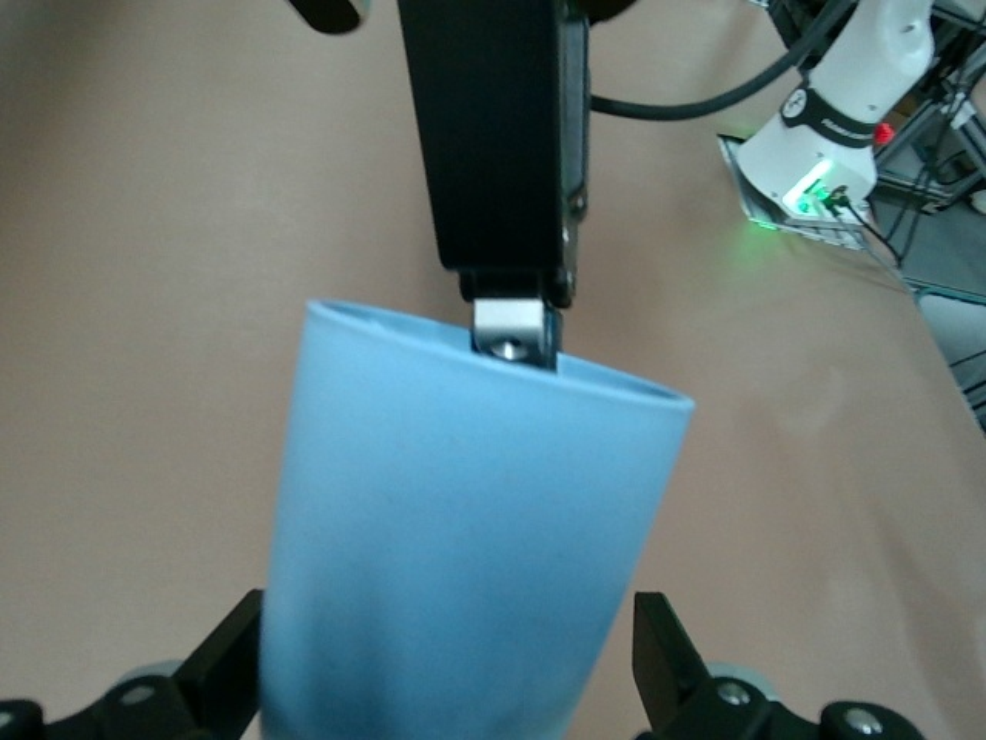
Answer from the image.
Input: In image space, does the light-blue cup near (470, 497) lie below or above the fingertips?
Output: above
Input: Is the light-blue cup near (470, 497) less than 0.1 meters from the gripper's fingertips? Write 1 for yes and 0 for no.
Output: 1
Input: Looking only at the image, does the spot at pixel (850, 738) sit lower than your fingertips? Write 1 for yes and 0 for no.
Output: 1
